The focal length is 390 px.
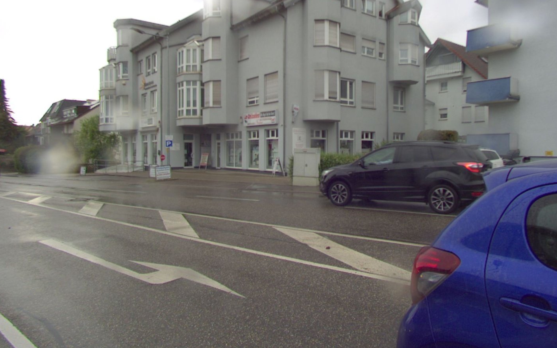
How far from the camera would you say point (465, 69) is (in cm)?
3715

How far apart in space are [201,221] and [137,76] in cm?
1314

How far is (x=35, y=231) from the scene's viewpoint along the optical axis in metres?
7.87

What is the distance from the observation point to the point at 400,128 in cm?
2813

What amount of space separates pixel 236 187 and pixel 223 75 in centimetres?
1077

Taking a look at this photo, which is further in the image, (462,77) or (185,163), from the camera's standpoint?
(462,77)

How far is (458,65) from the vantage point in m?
37.0

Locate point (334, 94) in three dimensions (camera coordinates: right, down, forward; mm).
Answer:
(3260, -4480, 22408)

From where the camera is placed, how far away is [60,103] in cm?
7385

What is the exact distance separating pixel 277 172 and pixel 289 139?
6.68ft

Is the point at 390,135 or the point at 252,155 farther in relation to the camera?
the point at 390,135

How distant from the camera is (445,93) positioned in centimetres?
3902

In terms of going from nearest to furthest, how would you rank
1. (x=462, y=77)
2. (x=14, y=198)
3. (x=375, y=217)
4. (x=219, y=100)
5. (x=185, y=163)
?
(x=375, y=217) → (x=14, y=198) → (x=219, y=100) → (x=185, y=163) → (x=462, y=77)

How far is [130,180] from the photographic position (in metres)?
24.9

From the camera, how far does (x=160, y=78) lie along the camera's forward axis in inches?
1126

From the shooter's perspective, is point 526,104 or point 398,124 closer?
point 526,104

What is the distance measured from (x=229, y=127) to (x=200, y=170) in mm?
4222

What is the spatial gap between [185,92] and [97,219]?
62.5ft

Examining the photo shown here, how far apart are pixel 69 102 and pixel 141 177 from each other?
186 ft

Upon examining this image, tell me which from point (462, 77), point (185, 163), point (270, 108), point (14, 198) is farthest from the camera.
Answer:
point (462, 77)

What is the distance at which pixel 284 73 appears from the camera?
21.6m

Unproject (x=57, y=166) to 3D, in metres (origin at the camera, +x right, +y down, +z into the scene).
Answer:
(-21.33, -0.71, 38.13)

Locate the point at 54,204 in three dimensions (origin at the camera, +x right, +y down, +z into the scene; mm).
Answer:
(-7043, 919, 12486)
